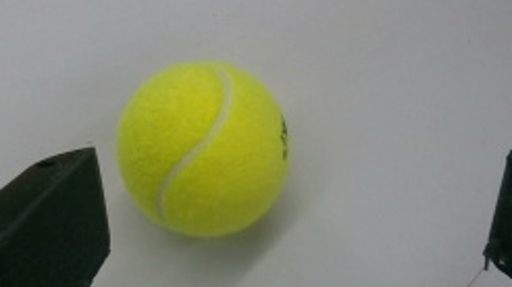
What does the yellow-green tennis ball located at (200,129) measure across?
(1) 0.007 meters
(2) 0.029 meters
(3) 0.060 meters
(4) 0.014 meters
(3)

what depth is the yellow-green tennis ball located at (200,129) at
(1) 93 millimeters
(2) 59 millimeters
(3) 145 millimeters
(3)

